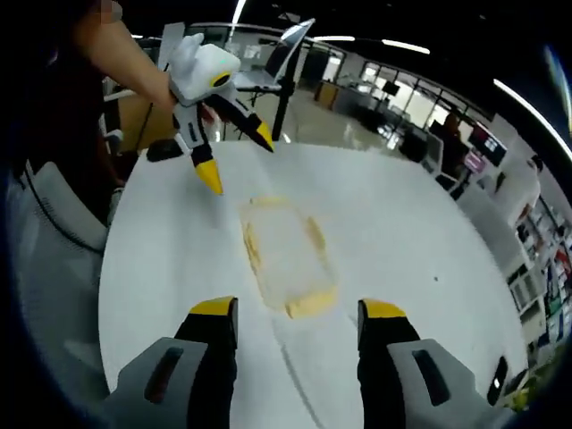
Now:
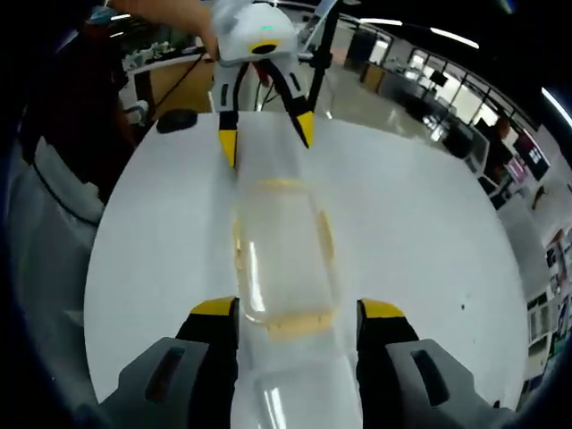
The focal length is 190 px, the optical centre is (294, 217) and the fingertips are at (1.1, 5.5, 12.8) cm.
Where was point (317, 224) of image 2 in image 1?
[307, 228]
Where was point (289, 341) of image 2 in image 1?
[303, 321]
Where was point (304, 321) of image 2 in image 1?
[312, 303]
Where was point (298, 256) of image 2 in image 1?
[296, 254]
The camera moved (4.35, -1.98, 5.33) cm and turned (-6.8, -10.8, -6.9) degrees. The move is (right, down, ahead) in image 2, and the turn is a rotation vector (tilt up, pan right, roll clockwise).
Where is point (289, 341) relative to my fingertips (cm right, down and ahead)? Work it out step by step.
In image 1: (303, 321)
Lens distortion: too large to triangulate
Depth ≈ 16.0 cm
Right of the camera ≈ -0.5 cm
Down from the camera ≈ 12.4 cm
From the fingertips = (right, down, depth) - fingertips = (-0.5, 12.4, 16.0) - (1.1, 5.5, 12.8) = (-1.6, 6.9, 3.2) cm
If I closed now, would that point be between the fingertips? no
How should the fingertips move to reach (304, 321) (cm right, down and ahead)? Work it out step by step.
In image 1: (312, 303)
Lens distortion: too large to triangulate
Depth ≈ 17.3 cm
Right of the camera ≈ 1.0 cm
Down from the camera ≈ 10.5 cm
From the fingertips = (right, down, depth) - fingertips = (1.0, 10.5, 17.3) - (1.1, 5.5, 12.8) = (-0.1, 5.0, 4.5) cm
If I closed now, would that point be between the fingertips? no
